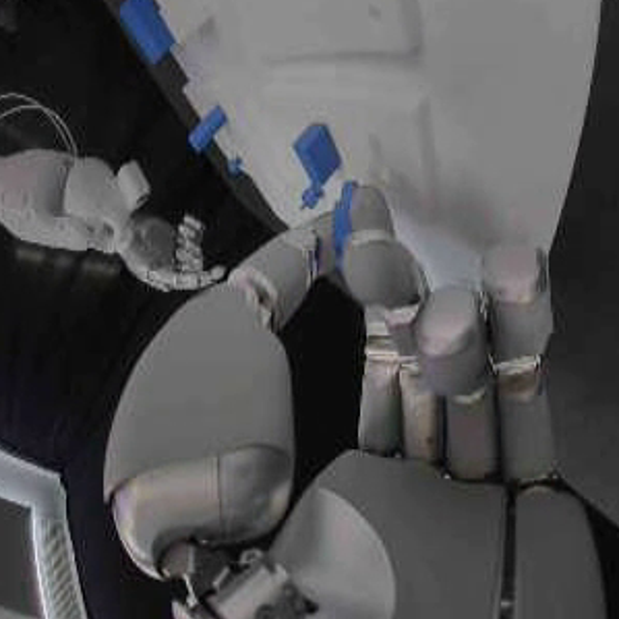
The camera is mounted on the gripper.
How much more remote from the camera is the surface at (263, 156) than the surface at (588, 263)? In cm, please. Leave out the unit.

17.2

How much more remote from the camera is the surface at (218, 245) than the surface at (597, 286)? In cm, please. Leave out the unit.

86.5

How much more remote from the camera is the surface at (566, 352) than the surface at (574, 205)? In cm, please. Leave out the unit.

4.7

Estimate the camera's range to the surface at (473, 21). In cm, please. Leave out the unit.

5.2

